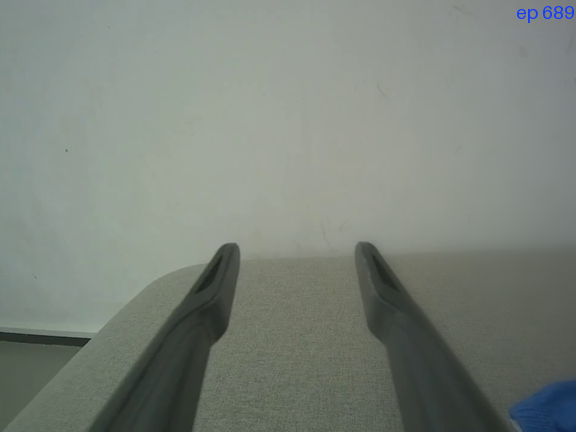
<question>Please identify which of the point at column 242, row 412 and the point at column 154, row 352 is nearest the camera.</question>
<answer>point at column 154, row 352</answer>
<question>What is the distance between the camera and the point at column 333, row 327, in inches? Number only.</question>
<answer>11.6</answer>
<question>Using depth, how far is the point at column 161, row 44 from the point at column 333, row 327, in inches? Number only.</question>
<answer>20.4</answer>
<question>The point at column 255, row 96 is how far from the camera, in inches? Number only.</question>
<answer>19.9</answer>
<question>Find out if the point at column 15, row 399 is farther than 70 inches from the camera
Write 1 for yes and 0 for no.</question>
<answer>0</answer>
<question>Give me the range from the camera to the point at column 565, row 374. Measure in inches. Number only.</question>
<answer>7.7</answer>
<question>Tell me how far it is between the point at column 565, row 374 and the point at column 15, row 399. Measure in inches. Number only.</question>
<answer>46.2</answer>
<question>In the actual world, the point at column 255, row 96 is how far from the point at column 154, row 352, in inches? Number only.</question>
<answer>19.5</answer>
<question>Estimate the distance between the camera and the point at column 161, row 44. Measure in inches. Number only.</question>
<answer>19.8</answer>
